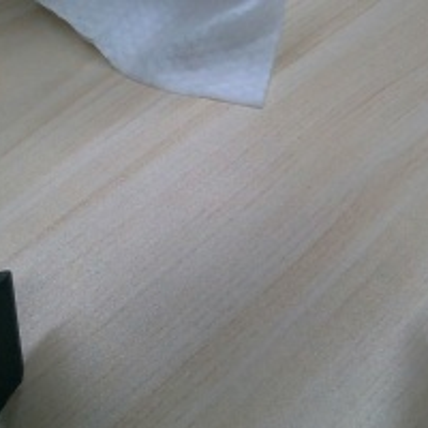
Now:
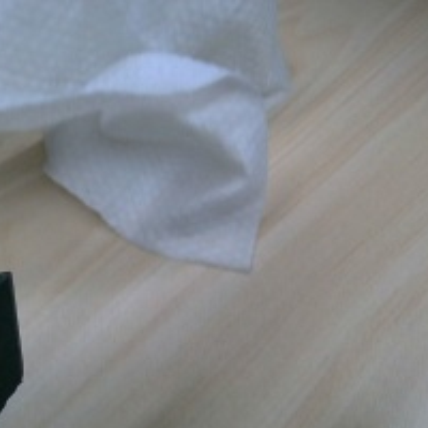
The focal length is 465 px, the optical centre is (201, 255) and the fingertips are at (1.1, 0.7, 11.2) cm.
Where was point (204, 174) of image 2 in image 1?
out of view
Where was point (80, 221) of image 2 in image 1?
[72, 55]
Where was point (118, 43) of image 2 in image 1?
out of view
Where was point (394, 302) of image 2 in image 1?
out of view
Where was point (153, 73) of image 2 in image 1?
out of view
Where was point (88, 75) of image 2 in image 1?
out of view
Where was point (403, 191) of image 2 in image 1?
out of view
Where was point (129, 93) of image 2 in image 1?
out of view
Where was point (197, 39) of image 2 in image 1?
out of view
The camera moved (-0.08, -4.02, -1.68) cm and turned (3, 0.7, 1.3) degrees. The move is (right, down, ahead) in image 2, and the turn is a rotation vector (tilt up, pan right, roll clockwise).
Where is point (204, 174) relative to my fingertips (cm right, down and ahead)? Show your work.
In image 1: out of view, so can't triangulate
Estimated depth ≈ 15.0 cm
Right of the camera = (x - centre x) · depth / focal length = (204 - 201) · 15.0 / 465 = 0.1 cm
Down from the camera = (y - centre y) · depth / focal length = (174 - 255) · 15.0 / 465 = -2.6 cm
From the fingertips = (right, down, depth) - fingertips = (0.1, -2.6, 15.0) - (1.1, 0.7, 11.2) = (-1.0, -3.3, 3.8) cm
Would the fingertips close on that exact spot? no
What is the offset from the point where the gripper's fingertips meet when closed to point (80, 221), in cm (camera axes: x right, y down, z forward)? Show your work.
In image 1: (72, 55)
Lens distortion: small
Corrected for the turn = (72, 55) rotated by (-3, -0.7, -1.3) degrees = (64, 86)
Disparity in y = 86 - 221 = -135 px
Pixels from centre = 86 - 255 = -169 px
Depth = (focal length · move down - pixels from centre · move ahead) / disparity = (465 · (-4.02) - (-169) · (-1.68)) / (-135) = (-1869.3 - 283.92) / (-135) = -2153.22 / (-135) = 15.9 cm
Right of the camera = (x - centre x) · depth / focal length = (80 - 201) · 15.9 / 465 = -4.1 cm
Down from the camera = (y - centre y) · depth / focal length = (221 - 255) · 15.9 / 465 = -1.2 cm
From the fingertips = (right, down, depth) - fingertips = (-4.1, -1.2, 15.9) - (1.1, 0.7, 11.2) = (-5.2, -1.9, 4.7) cm
Would the fingertips close on that exact spot? no
